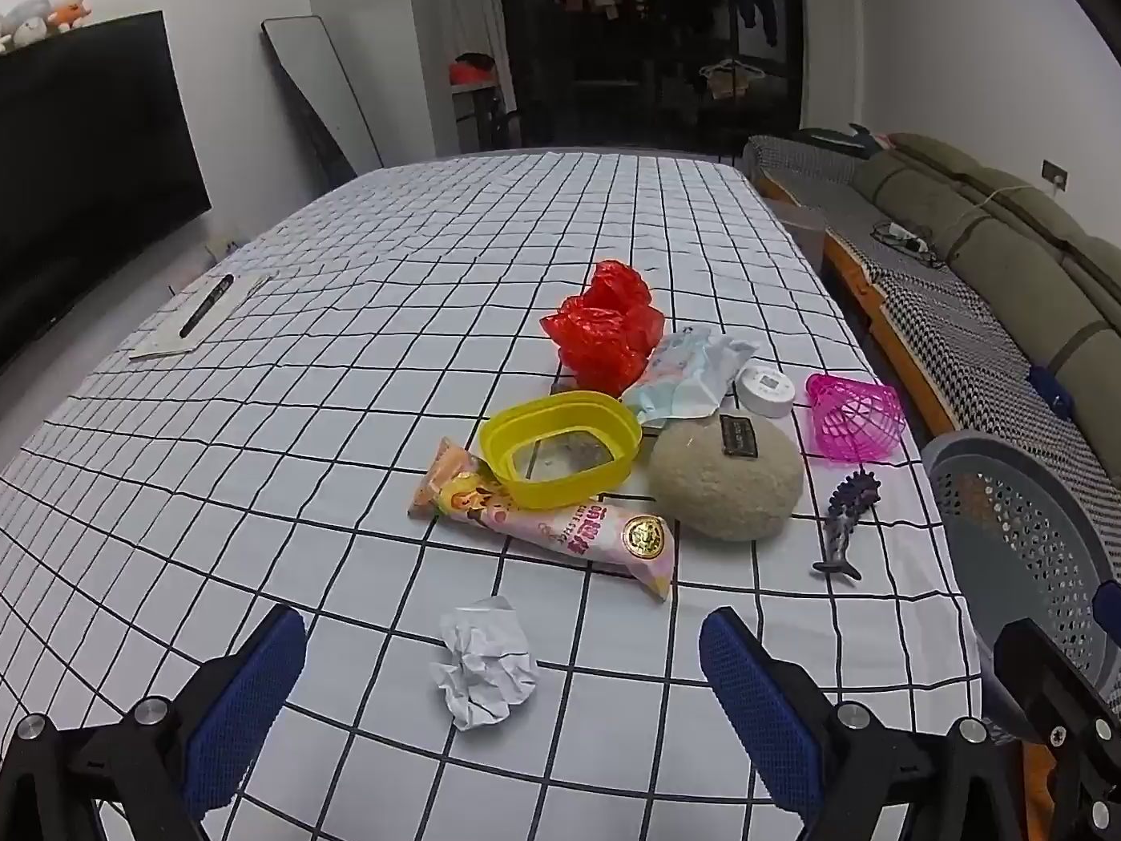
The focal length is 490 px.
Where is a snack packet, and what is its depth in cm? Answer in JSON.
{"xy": [456, 487], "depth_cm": 23.4}
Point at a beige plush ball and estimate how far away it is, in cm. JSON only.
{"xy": [727, 497], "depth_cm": 19.6}
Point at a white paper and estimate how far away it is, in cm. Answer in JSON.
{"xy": [487, 675], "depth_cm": 16.1}
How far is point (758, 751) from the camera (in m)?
0.074
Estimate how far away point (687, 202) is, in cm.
58.8
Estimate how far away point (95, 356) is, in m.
1.049
